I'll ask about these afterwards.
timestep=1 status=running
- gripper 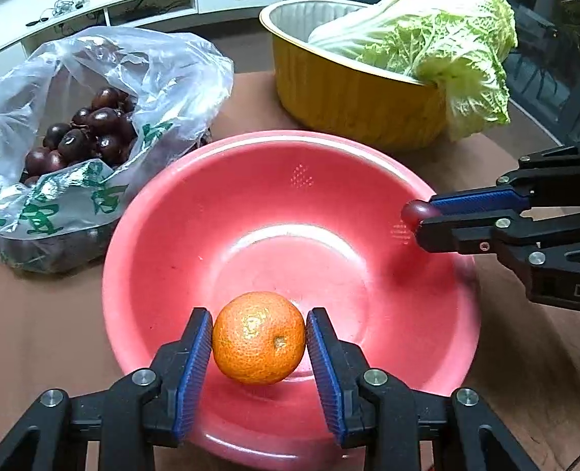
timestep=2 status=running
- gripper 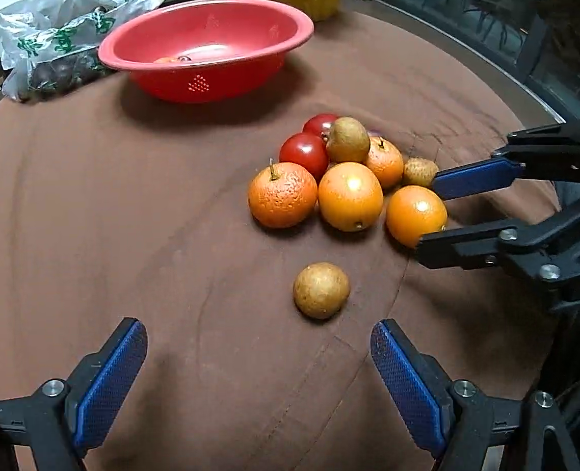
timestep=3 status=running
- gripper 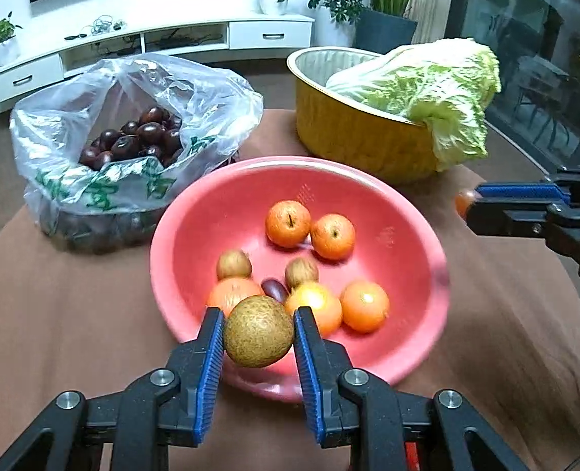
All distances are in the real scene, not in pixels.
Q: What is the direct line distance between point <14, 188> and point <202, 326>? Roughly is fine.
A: 1.47 m.
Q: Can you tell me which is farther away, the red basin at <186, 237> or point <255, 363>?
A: The red basin at <186, 237>.
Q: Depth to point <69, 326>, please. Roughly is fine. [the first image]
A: 0.17 m.
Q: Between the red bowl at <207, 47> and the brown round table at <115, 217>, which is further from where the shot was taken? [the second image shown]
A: The red bowl.
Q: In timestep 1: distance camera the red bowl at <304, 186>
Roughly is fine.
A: 0.22 m.
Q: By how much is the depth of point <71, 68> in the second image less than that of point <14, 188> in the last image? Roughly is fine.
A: 0.73 m.
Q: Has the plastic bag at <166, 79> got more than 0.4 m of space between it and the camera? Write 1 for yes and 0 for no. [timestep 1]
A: 0
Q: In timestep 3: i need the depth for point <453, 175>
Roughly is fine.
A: 0.40 m.
